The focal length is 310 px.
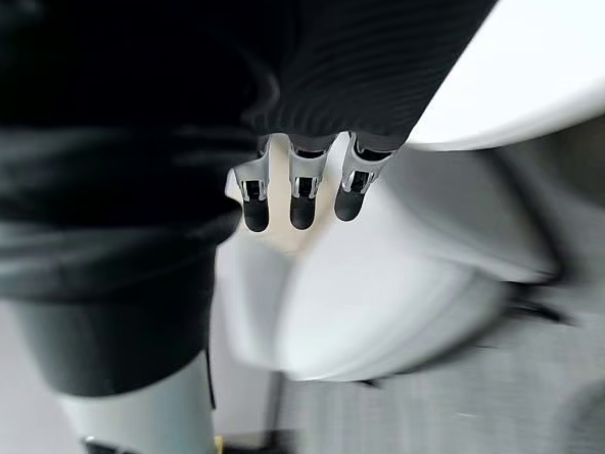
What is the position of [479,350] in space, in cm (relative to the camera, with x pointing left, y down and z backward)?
(-42.8, 29.9, -75.0)

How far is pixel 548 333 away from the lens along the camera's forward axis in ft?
2.067

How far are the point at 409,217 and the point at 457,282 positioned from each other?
16.6 centimetres

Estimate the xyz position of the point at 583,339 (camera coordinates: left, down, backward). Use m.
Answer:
(-0.517, 0.209, -0.575)

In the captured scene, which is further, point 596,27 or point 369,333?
point 369,333

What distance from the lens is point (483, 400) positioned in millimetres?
699

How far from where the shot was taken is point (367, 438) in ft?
3.213

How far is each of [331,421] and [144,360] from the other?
53.87 inches

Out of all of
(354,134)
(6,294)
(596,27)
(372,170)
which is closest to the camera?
(6,294)

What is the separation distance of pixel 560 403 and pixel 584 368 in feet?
0.257

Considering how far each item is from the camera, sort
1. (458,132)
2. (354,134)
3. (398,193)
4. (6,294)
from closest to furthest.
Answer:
(6,294)
(354,134)
(458,132)
(398,193)

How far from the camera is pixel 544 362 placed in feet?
2.036

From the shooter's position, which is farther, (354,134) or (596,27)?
(596,27)

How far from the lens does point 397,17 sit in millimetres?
51

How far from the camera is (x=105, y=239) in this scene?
47 millimetres

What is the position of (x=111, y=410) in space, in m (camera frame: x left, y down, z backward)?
(0.034, 0.033, -0.052)

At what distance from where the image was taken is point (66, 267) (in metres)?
0.045

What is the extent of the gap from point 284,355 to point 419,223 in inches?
24.21

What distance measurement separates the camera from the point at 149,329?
0.053 metres

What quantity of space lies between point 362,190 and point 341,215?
19 mm

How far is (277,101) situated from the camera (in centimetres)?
6.5

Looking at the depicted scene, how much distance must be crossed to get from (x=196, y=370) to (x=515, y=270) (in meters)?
0.645

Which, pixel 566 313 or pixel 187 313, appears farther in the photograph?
pixel 566 313
